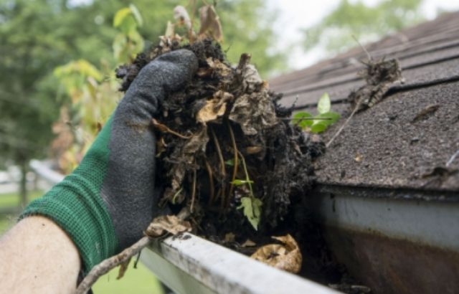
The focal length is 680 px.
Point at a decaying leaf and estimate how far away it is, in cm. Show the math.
Location: (252, 101)
Edge pixels: (245, 54), (257, 133)
Apparent size = √((257 − 245)² + (133 − 54)²) = 80 px
Real size ≈ 5.9 cm
Distance from the camera = focal length × real size ÷ apparent size = 680 × 5.9 ÷ 80 = 50.2 cm
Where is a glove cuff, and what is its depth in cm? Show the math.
Location: (82, 206)
Edge pixels: (84, 272), (110, 120)
Apparent size = √((110 − 84)² + (272 − 120)²) = 154 px
Real size ≈ 11.3 cm
Distance from the camera = focal length × real size ÷ apparent size = 680 × 11.3 ÷ 154 = 49.9 cm
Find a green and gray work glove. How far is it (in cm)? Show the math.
Location: (117, 168)
Edge pixels: (83, 269), (182, 49)
Apparent size = √((182 − 83)² + (269 − 49)²) = 241 px
Real size ≈ 18.1 cm
Distance from the camera = focal length × real size ÷ apparent size = 680 × 18.1 ÷ 241 = 51.1 cm
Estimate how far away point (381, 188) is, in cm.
41.9
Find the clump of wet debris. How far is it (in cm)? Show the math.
Location: (227, 145)
Edge pixels: (164, 38), (272, 230)
Apparent size = √((272 − 164)² + (230 − 38)²) = 220 px
Real size ≈ 16.5 cm
Distance from the camera = focal length × real size ÷ apparent size = 680 × 16.5 ÷ 220 = 51.0 cm
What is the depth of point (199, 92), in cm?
52.0
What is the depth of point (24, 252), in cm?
47.5
